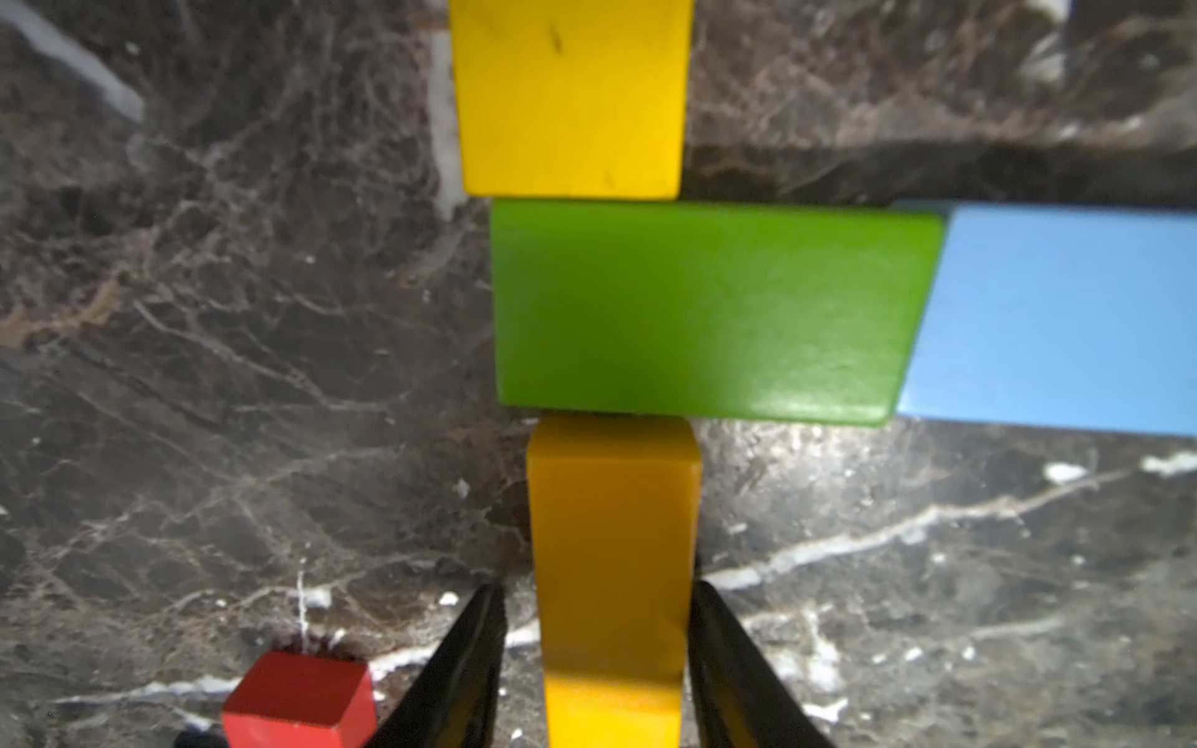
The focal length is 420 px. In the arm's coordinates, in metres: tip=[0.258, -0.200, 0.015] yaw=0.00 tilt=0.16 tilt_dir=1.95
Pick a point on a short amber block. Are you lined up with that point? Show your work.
Short amber block: at (612, 550)
Going straight down, the gripper lands at: (588, 600)
Gap right in the picture ≈ 0.005 m
Gap up in the picture ≈ 0.025 m
Picture right, in the arm's axes = (cos(yaw), sin(yaw)) = (cos(0.00), sin(0.00)) = (1.000, 0.000)
Picture up, in the arm's axes = (-sin(yaw), cos(yaw)) = (0.000, 1.000)
Move = gap right · picture right + gap up · picture up = 0.005 · (1.000, 0.000) + 0.025 · (0.000, 1.000) = (0.005, 0.025) m
New position = tip + move = (0.258, -0.200) + (0.005, 0.025) = (0.263, -0.175) m
Length of the move = √(0.005² + 0.025²) = 0.025 m
Lined up (within 0.02 m)? 0.025 ≥ 0.02, so no
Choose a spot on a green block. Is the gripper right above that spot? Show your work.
Green block: at (711, 311)
Going straight down, the gripper lands at: (588, 600)
Gap right in the picture ≈ 0.018 m
Gap up in the picture ≈ 0.066 m
Picture right, in the arm's axes = (cos(yaw), sin(yaw)) = (cos(0.00), sin(0.00)) = (1.000, 0.000)
Picture up, in the arm's axes = (-sin(yaw), cos(yaw)) = (0.000, 1.000)
Move = gap right · picture right + gap up · picture up = 0.018 · (1.000, 0.000) + 0.066 · (0.000, 1.000) = (0.018, 0.066) m
New position = tip + move = (0.258, -0.200) + (0.018, 0.066) = (0.276, -0.134) m
Length of the move = √(0.018² + 0.066²) = 0.068 m
Lined up (within 0.02 m)? 0.068 ≥ 0.02, so no
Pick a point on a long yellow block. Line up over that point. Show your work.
Long yellow block: at (569, 98)
Going straight down, the gripper lands at: (588, 600)
Gap right in the picture ≈ -0.001 m
Gap up in the picture ≈ 0.091 m
Picture right, in the arm's axes = (cos(yaw), sin(yaw)) = (cos(0.00), sin(0.00)) = (1.000, 0.000)
Picture up, in the arm's axes = (-sin(yaw), cos(yaw)) = (0.000, 1.000)
Move = gap right · picture right + gap up · picture up = -0.001 · (1.000, 0.000) + 0.091 · (0.000, 1.000) = (-0.001, 0.091) m
New position = tip + move = (0.258, -0.200) + (-0.001, 0.091) = (0.257, -0.109) m
Length of the move = √((-0.001)² + 0.091²) = 0.091 m
Lined up to begin with (within 0.02 m)? 0.091 ≥ 0.02, so no
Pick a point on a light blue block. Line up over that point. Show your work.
Light blue block: at (1063, 316)
Going straight down, the gripper lands at: (588, 600)
Gap right in the picture ≈ 0.065 m
Gap up in the picture ≈ 0.066 m
Picture right, in the arm's axes = (cos(yaw), sin(yaw)) = (cos(0.00), sin(0.00)) = (1.000, 0.000)
Picture up, in the arm's axes = (-sin(yaw), cos(yaw)) = (0.000, 1.000)
Move = gap right · picture right + gap up · picture up = 0.065 · (1.000, 0.000) + 0.066 · (0.000, 1.000) = (0.065, 0.066) m
New position = tip + move = (0.258, -0.200) + (0.065, 0.066) = (0.323, -0.134) m
Length of the move = √(0.065² + 0.066²) = 0.093 m
Lined up to begin with (within 0.02 m)? 0.093 ≥ 0.02, so no
